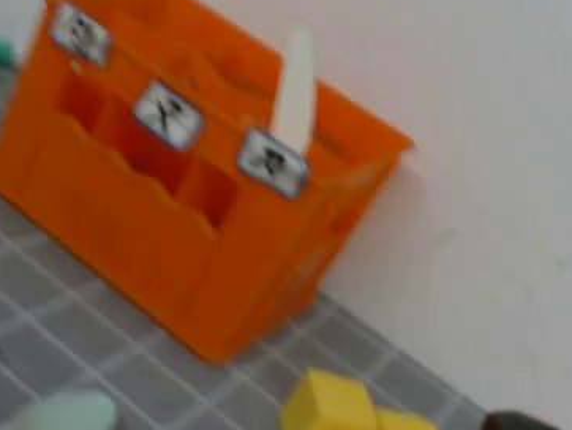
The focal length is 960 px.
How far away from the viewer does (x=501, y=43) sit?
1.864ft

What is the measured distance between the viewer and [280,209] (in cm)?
47.7

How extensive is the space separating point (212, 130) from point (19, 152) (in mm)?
135

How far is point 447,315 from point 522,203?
0.090 meters

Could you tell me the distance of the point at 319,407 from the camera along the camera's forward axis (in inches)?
19.16

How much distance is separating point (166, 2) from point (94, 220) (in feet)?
0.560

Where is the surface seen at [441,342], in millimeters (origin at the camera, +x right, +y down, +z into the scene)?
(101, 83, 639)

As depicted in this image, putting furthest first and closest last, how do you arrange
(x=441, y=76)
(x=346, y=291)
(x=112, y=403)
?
(x=346, y=291) → (x=441, y=76) → (x=112, y=403)

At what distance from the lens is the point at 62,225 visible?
54.6 centimetres

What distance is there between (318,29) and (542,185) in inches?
6.56

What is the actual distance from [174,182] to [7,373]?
136mm

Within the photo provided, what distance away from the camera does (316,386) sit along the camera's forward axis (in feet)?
1.644

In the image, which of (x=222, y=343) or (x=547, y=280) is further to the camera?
(x=547, y=280)

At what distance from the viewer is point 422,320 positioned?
640 mm

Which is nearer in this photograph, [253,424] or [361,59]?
[253,424]

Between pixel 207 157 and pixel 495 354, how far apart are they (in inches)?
9.90

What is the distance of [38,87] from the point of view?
52.7cm

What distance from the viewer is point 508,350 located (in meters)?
0.622

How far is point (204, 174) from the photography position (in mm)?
494

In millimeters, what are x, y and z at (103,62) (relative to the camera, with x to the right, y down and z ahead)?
(-96, -81, 502)

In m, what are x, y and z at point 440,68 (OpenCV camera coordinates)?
(0.092, -0.088, 0.589)

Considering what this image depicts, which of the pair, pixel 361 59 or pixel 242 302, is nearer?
pixel 242 302

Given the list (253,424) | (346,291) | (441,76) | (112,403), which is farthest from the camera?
(346,291)
